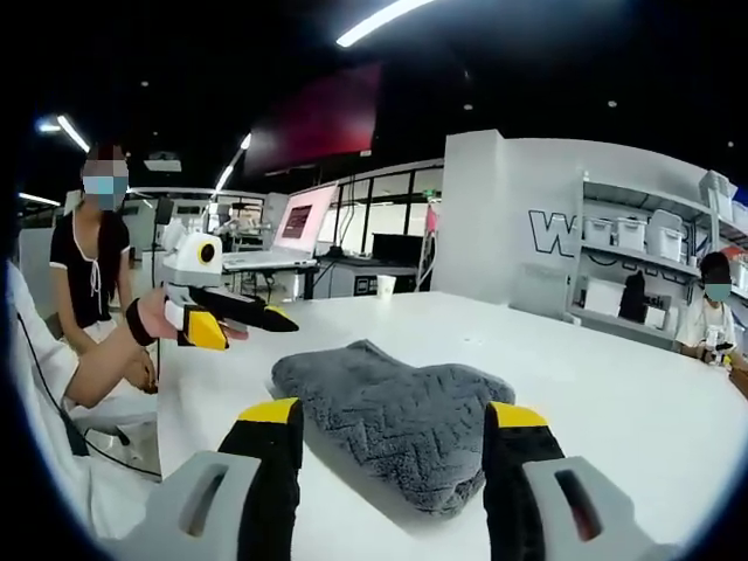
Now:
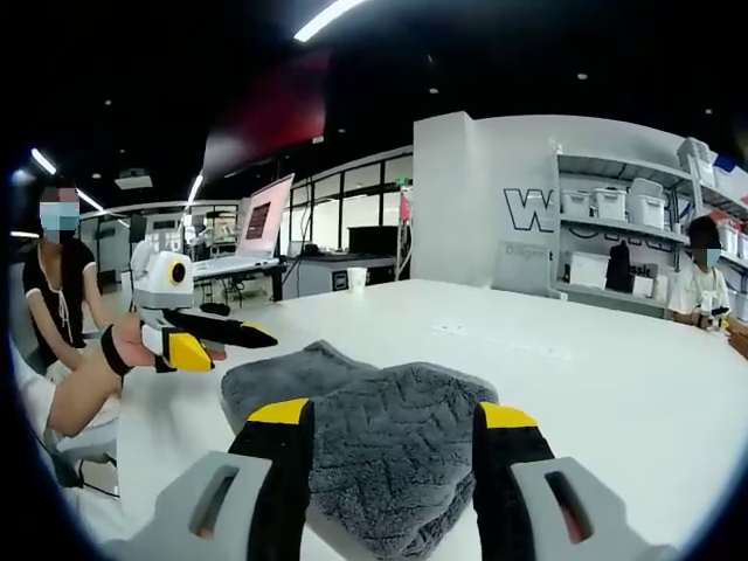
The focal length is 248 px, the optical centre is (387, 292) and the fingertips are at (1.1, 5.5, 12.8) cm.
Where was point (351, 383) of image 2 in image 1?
[397, 377]
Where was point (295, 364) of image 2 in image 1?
[343, 357]
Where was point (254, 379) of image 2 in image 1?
[308, 367]
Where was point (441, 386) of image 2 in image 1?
[472, 383]
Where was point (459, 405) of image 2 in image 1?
[486, 398]
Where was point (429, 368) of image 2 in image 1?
[463, 369]
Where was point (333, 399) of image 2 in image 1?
[387, 387]
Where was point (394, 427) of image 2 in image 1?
[436, 411]
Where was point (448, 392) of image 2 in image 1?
[478, 387]
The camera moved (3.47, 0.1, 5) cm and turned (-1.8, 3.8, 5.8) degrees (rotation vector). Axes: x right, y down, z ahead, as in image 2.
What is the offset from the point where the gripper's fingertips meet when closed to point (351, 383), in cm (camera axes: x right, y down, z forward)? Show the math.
Match in image 1: (397, 377)
Lens distortion: too large to triangulate
Depth ≈ 19.2 cm
Right of the camera ≈ -3.0 cm
Down from the camera ≈ 7.5 cm
Offset = (right, down, depth) - fingertips = (-3.0, 7.5, 19.2) - (1.1, 5.5, 12.8) = (-4.1, 2.0, 6.4) cm
Between the fingers? no
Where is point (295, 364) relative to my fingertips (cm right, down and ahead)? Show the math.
Match in image 1: (343, 357)
Lens distortion: too large to triangulate
Depth ≈ 26.1 cm
Right of the camera ≈ -10.6 cm
Down from the camera ≈ 8.2 cm
Offset = (right, down, depth) - fingertips = (-10.6, 8.2, 26.1) - (1.1, 5.5, 12.8) = (-11.7, 2.7, 13.3) cm
Between the fingers? no
